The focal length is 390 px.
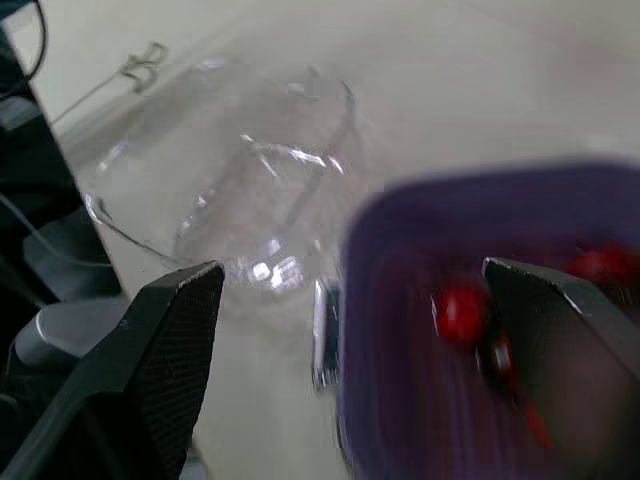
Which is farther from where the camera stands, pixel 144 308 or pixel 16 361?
pixel 16 361

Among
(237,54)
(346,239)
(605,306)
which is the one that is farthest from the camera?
(237,54)

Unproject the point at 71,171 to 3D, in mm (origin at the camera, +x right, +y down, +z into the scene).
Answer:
(-258, -74, 401)

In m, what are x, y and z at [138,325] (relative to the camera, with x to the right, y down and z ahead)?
(-0.030, 0.014, 0.065)

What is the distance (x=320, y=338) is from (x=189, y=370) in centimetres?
8.8

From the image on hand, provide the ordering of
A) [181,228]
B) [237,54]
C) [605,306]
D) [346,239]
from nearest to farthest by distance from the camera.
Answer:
[605,306] < [346,239] < [181,228] < [237,54]

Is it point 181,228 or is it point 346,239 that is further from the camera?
point 181,228

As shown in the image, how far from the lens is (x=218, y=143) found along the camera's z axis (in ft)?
1.14

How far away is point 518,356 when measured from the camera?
0.09 m

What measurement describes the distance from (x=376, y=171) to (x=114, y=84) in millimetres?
356

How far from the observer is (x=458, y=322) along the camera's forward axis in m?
0.19

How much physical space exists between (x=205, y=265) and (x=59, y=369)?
44.3 centimetres

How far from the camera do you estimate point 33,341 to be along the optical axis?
0.42 m

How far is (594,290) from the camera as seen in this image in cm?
7.2

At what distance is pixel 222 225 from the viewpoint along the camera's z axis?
0.999 feet

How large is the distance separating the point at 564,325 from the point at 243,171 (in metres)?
0.28

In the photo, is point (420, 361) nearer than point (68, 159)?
Yes

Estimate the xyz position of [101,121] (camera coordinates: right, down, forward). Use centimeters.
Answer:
(-24.1, -13.3, 42.6)

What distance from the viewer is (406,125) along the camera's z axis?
0.963ft

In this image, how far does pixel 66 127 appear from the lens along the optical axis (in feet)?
1.45

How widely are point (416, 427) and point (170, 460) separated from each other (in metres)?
0.15

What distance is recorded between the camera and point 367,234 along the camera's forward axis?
18.6cm

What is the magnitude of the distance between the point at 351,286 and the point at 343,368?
0.122 ft
